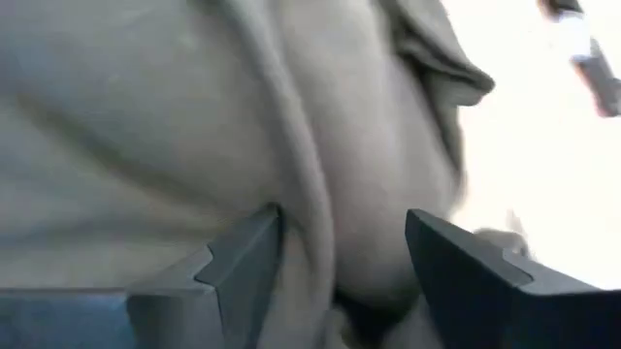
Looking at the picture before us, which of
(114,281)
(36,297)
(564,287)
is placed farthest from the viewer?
(114,281)

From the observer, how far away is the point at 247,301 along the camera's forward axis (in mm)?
78

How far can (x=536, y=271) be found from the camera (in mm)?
63

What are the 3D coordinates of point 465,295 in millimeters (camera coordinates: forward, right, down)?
(72, 36, 28)

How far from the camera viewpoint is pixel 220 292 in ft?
0.198

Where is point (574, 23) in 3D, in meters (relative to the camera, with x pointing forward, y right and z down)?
(0.453, 0.385, -0.221)

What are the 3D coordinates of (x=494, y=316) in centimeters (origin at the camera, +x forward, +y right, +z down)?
(6.3, 3.7, 2.8)

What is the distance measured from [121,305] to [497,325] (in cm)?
6.6

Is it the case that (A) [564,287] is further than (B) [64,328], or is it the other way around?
(A) [564,287]

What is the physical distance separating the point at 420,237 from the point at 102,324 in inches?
3.20

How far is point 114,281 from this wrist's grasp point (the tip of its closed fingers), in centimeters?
7.4

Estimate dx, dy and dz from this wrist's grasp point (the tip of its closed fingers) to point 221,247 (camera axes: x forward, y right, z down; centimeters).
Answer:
(-3.6, -3.1, -0.2)

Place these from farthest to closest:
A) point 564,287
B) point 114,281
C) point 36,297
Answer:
point 114,281, point 564,287, point 36,297

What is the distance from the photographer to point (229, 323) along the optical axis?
2.63 inches

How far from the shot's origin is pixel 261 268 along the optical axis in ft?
0.290

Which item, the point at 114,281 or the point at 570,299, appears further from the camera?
the point at 114,281

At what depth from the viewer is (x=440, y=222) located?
0.090 meters

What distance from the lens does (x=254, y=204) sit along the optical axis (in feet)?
0.337

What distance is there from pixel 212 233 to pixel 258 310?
3.2cm

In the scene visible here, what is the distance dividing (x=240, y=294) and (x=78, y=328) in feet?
0.125

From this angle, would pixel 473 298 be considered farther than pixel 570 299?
Yes

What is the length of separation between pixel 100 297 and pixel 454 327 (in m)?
0.077

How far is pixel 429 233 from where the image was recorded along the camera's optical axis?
0.289ft

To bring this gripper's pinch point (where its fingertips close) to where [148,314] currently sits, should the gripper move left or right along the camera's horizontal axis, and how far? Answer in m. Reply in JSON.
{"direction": "left", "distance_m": 0.031}

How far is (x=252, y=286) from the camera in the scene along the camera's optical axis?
8.1 centimetres

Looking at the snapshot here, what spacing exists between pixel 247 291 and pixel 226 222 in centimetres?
3.5
